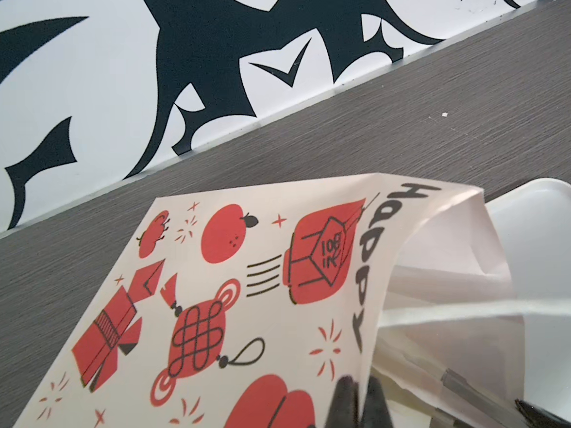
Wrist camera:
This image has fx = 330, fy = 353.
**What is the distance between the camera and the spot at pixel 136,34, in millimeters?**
Approximately 374 mm.

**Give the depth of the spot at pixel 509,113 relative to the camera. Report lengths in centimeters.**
I'd say 36.0 cm.

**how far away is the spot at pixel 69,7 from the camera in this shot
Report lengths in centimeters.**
Somewhere near 34.5 cm.

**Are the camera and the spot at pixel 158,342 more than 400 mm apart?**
No

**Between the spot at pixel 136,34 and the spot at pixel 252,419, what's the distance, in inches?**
It comes to 14.7 in.

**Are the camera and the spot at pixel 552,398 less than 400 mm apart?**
Yes

